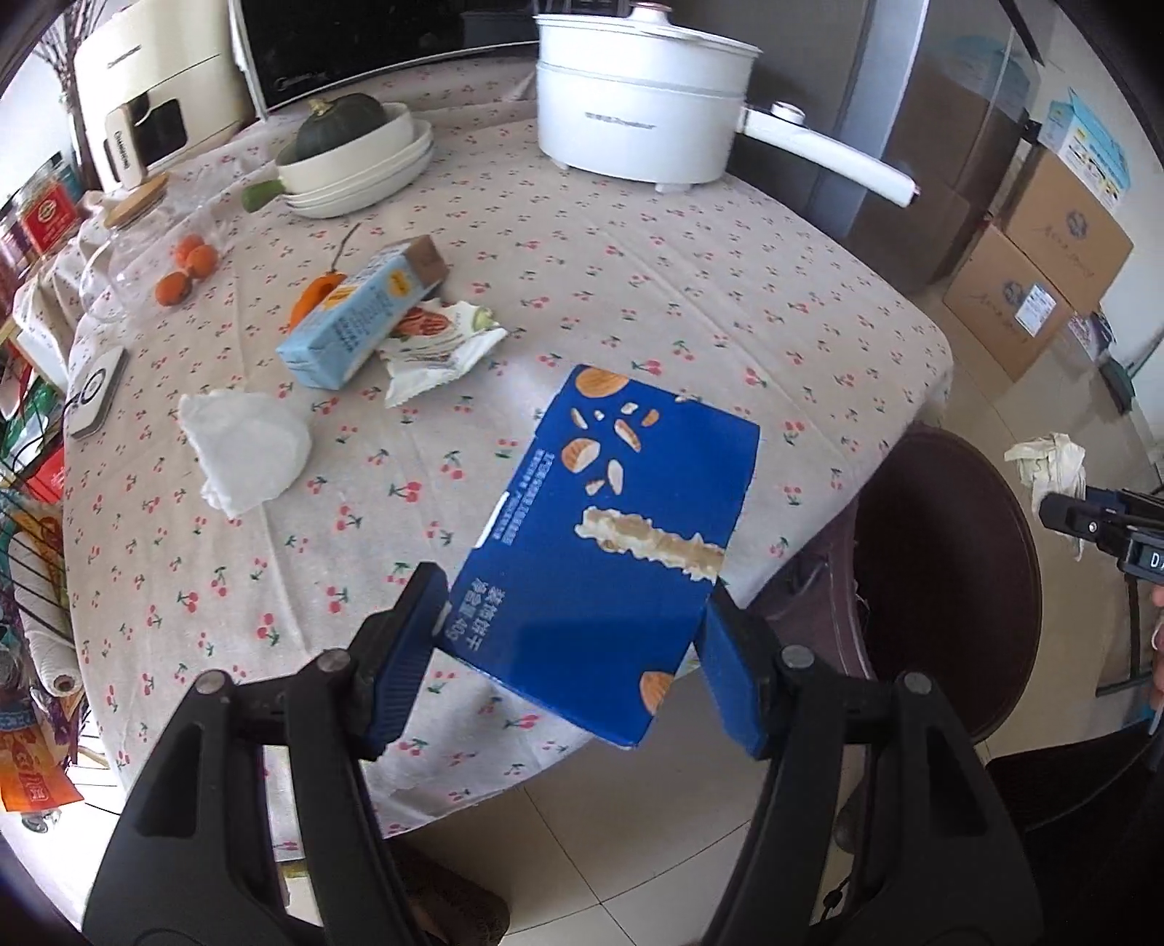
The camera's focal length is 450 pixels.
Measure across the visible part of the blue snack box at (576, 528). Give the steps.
Physical size ~ 5.5 cm
Edge pixels: (505, 492), (708, 596)
Size in the image = sqrt((708 - 505)**2 + (596 - 492)**2) = 228 px
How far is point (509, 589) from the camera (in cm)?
9.9
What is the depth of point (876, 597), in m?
0.437
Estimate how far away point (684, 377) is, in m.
0.246
